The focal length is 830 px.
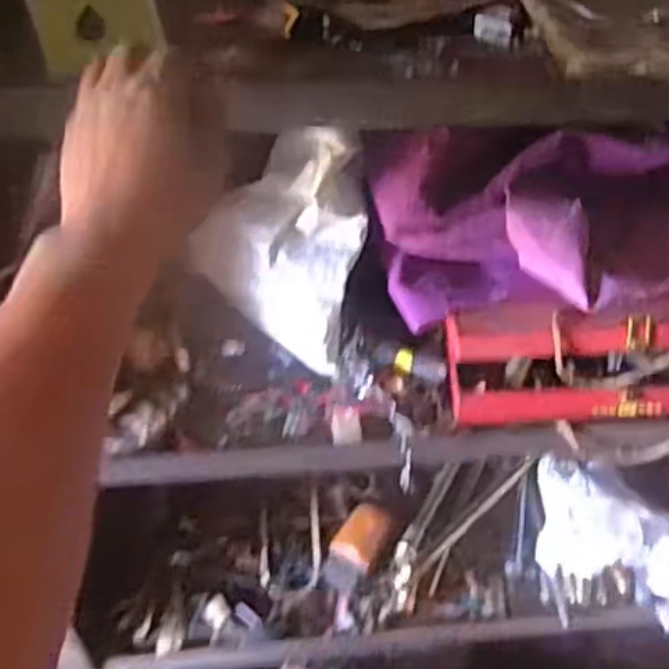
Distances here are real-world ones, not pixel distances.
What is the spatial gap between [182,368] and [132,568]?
1.279ft

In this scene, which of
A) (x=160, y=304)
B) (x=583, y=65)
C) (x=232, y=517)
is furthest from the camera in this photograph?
(x=232, y=517)

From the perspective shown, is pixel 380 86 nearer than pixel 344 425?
Yes

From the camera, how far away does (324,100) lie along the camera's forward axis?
1.951 feet

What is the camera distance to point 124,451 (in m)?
0.848

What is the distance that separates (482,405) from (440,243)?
18.4 centimetres

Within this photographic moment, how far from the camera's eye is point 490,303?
0.865 meters

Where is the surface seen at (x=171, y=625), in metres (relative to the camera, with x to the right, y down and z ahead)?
(-0.199, 0.363, 1.134)

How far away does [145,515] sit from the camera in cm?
116.6

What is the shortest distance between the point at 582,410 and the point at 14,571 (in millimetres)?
659

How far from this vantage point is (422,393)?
2.900ft

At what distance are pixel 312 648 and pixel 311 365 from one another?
46.4 cm

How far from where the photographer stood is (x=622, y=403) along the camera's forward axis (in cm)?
86.0

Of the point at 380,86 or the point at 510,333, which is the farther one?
the point at 510,333

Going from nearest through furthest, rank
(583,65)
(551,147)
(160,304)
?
(583,65) < (551,147) < (160,304)

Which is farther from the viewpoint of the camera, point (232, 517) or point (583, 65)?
point (232, 517)

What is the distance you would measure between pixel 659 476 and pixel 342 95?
0.875 metres

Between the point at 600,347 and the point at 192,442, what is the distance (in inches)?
16.61

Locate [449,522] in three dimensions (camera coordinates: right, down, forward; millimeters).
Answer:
(165, 261, 1181)

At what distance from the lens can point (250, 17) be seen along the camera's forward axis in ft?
2.278

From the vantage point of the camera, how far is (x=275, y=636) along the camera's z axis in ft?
3.727

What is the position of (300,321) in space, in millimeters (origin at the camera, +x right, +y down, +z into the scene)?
(-31, -16, 858)

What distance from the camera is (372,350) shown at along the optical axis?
0.919 meters
